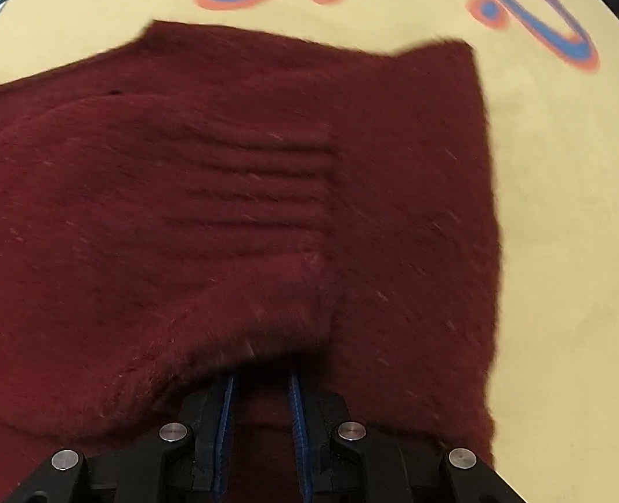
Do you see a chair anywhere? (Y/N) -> N
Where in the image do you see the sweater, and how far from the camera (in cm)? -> x=100, y=232, 12.6 centimetres
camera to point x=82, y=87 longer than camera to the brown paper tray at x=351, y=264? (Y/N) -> No brown paper tray visible
